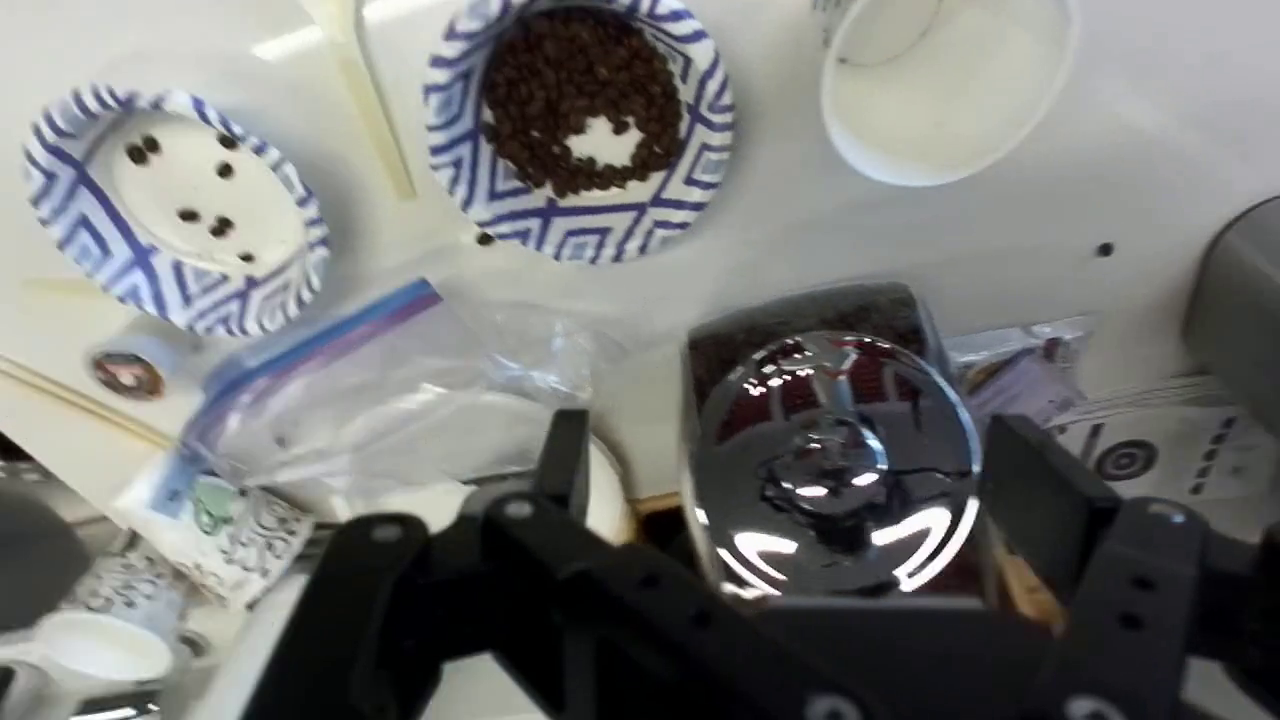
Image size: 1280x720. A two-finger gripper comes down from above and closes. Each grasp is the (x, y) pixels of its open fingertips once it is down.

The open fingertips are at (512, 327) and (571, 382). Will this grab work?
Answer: Yes

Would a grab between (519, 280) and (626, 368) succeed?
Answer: No

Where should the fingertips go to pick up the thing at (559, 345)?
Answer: [[458, 335], [566, 414]]

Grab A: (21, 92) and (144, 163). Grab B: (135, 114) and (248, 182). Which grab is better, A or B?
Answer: A

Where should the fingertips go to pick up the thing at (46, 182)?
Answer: [[42, 83], [136, 153]]

